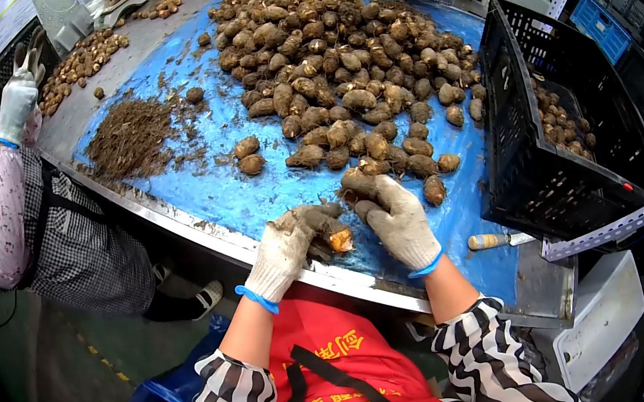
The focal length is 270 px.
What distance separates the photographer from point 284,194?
452mm

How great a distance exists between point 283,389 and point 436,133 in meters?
0.644

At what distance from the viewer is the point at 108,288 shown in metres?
0.501

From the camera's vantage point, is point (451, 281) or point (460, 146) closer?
point (451, 281)

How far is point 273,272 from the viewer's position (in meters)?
0.315

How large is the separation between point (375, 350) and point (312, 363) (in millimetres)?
123

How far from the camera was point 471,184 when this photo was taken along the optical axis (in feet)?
1.485

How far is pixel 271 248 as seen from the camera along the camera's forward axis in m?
0.322

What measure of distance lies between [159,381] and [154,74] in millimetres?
916

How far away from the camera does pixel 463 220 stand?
1.393 feet

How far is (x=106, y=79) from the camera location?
0.647 meters

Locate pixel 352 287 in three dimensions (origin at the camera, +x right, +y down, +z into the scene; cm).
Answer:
(4.3, 12.7, 37.0)

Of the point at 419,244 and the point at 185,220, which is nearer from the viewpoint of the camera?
the point at 419,244

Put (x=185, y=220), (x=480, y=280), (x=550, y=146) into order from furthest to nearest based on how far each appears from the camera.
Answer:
(x=185, y=220)
(x=480, y=280)
(x=550, y=146)

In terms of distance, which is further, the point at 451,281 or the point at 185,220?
the point at 185,220

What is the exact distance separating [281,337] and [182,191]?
348mm

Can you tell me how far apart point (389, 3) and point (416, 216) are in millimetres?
862

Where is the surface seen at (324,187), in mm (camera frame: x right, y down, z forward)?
(4, -23, 458)

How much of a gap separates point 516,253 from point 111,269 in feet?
3.093

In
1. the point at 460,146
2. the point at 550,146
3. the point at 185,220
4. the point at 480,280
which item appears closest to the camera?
the point at 550,146

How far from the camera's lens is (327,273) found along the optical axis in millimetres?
398

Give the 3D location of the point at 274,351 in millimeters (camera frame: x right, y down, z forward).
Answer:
(-101, 318, 487)

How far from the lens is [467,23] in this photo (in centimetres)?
74.3
